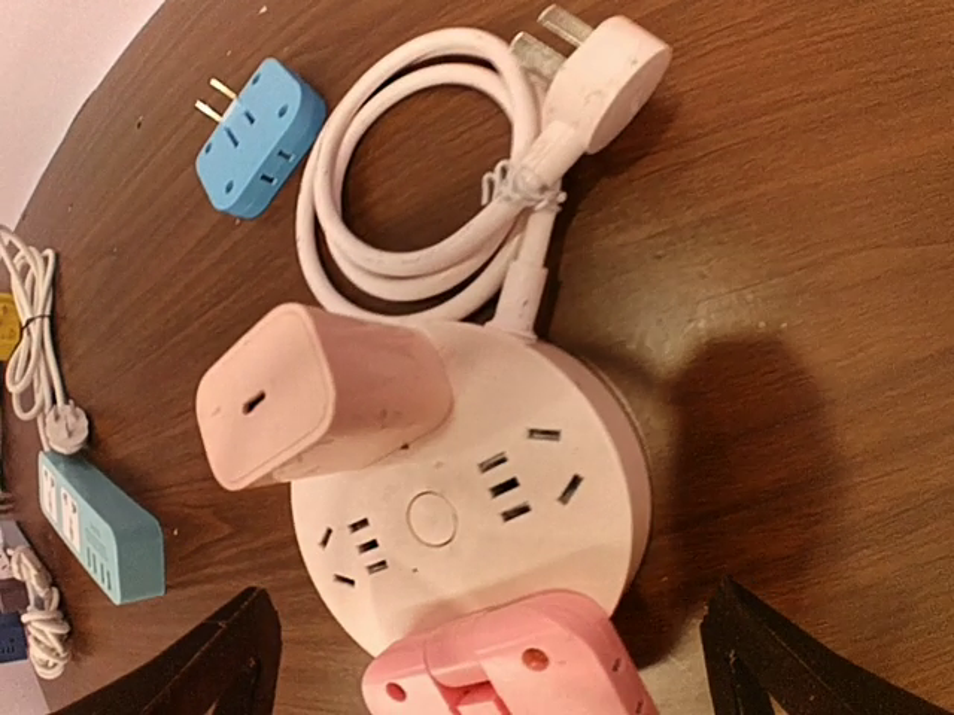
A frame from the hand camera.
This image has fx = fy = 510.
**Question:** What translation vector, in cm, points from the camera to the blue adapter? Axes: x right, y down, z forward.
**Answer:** (-9.6, -9.1, 18.4)

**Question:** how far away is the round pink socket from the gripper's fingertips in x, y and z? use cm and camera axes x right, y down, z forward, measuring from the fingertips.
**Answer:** (-0.3, -1.9, 2.1)

